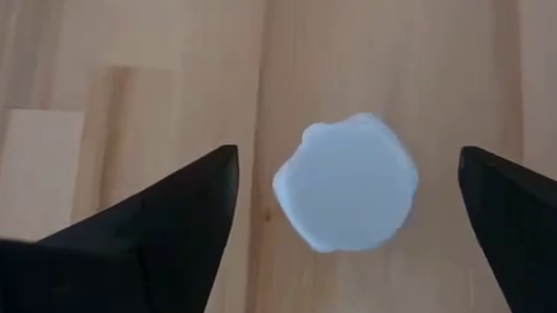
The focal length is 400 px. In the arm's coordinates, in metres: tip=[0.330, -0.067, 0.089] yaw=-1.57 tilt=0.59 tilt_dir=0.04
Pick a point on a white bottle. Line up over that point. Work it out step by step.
White bottle: pixel (344, 182)
Spot straight below the gripper: (354, 171)
Error right in the picture ≈ -0.003 m
Error up in the picture ≈ -0.004 m
Picture right, in the arm's axes = (cos(yaw), sin(yaw)) = (cos(-1.57), sin(-1.57)) = (0.001, -1.000)
Picture up, in the arm's axes = (-sin(yaw), cos(yaw)) = (1.000, 0.001)
Move = error right × picture right + error up × picture up = -0.003 × (0.001, -1.000) + (-0.004) × (1.000, 0.001) = (-0.004, 0.003) m
Goal = tip + move = (0.330, -0.067) + (-0.004, 0.003) = (0.326, -0.064) m
Distance to move = √((-0.004)² + 0.003²) = 0.005 m
Already lined up (within 0.02 m)? 0.005 < 0.02, so yes
